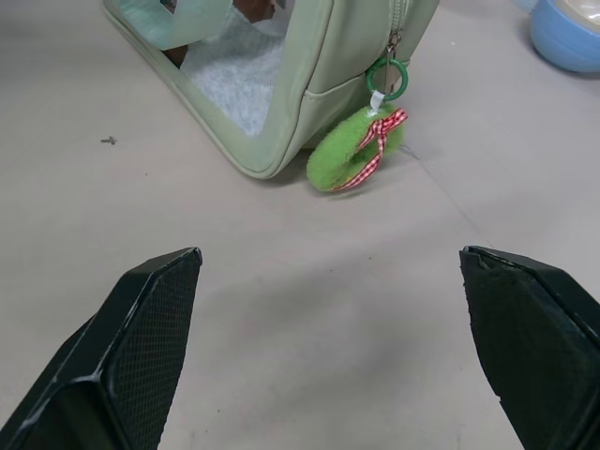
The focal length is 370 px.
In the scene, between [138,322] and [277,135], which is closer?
[138,322]

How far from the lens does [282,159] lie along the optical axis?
0.220 metres

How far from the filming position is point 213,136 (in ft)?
0.825

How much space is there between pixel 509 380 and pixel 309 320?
0.422 ft

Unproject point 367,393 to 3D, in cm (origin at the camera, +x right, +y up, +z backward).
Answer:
(3.5, -8.2, -17.7)

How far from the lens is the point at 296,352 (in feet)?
0.604

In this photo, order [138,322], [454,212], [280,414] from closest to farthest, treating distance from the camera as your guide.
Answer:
[138,322] → [280,414] → [454,212]

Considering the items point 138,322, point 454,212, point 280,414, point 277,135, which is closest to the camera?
point 138,322

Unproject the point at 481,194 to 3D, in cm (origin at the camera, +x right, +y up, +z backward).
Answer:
(14.5, 2.2, -28.9)

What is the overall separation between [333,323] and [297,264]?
0.131 feet

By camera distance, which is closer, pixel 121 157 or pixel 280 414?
pixel 280 414

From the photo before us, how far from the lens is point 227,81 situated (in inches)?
9.79

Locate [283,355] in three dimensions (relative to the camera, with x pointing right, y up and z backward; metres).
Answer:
(-0.006, -0.065, -0.181)

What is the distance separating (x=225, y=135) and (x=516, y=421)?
0.702 feet

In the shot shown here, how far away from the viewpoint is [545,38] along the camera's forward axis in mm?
424

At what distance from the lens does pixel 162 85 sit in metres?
0.277

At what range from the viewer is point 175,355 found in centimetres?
8.0

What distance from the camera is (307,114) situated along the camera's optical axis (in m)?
0.196

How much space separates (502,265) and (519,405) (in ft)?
0.092

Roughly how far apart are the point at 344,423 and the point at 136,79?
267mm

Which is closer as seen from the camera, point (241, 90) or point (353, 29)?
point (353, 29)

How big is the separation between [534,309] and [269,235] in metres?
0.168

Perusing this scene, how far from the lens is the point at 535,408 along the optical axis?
6.6 cm
